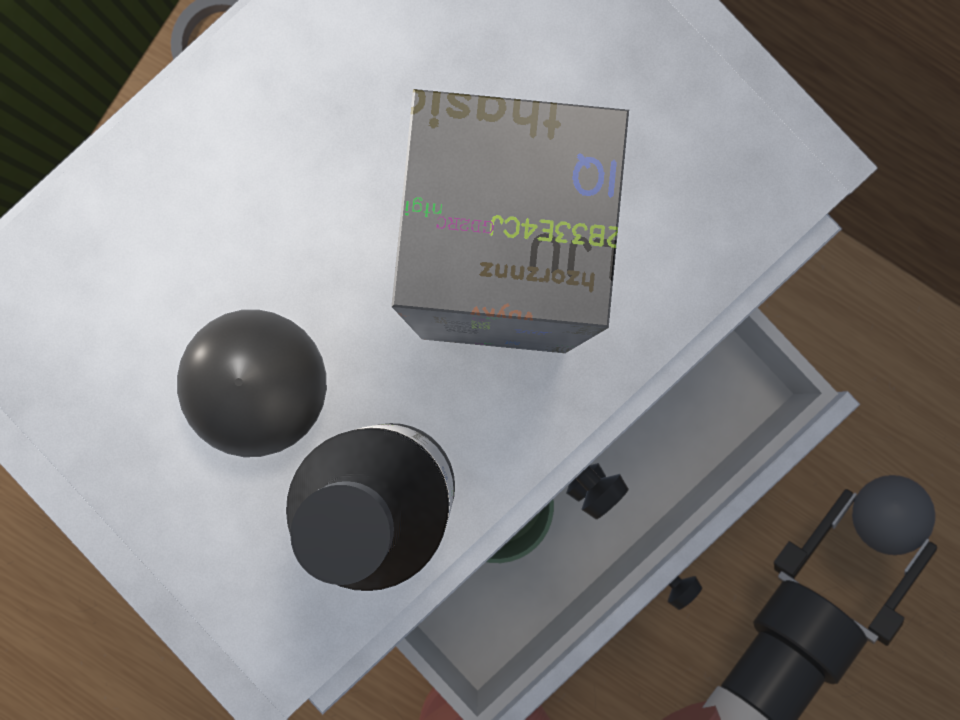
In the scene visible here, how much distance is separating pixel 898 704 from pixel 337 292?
874mm

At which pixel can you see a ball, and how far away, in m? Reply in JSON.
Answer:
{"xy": [251, 383], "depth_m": 0.563}

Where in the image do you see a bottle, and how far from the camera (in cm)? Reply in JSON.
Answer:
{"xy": [370, 506], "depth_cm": 39.8}

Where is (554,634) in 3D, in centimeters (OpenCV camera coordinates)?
(5.3, 19.7, 94.8)

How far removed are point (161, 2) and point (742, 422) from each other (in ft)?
4.094

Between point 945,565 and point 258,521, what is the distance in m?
0.861

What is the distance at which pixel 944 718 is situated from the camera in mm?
1271

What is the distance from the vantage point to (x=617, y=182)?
41.6cm

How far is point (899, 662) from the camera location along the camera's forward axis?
1.273m

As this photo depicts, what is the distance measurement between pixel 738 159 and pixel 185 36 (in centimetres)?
79.5

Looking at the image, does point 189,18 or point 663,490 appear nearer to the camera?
point 663,490

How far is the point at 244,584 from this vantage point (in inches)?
24.68

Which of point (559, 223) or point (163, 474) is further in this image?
point (163, 474)

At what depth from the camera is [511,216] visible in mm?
415

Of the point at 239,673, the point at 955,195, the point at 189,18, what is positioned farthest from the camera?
the point at 955,195

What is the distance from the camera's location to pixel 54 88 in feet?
5.740

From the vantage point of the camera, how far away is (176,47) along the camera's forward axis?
126.9cm

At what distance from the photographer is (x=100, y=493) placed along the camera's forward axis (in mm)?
628

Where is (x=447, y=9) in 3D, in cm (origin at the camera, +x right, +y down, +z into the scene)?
(-1.6, -16.8, 63.6)
